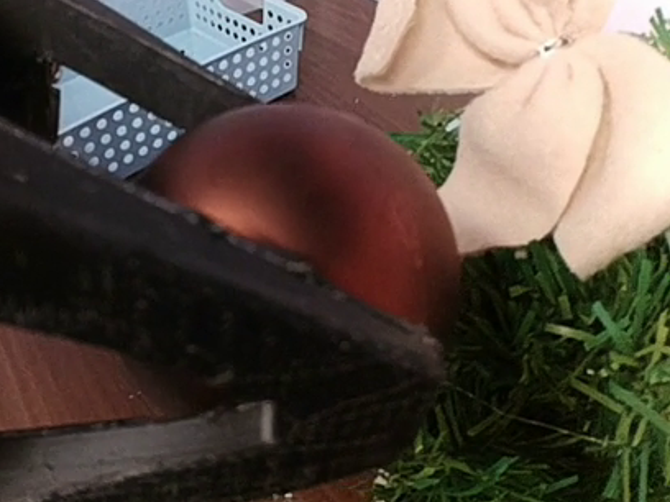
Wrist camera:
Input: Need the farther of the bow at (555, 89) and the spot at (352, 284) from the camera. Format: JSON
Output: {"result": "bow at (555, 89)"}
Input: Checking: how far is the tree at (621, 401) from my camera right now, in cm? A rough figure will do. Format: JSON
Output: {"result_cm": 9}
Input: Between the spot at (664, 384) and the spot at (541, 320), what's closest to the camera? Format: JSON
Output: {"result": "spot at (664, 384)"}
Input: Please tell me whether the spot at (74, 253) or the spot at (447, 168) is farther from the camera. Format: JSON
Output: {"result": "spot at (447, 168)"}
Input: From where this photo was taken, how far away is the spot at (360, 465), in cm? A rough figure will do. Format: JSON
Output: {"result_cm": 6}
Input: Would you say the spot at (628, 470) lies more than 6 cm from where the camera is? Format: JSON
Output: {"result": true}
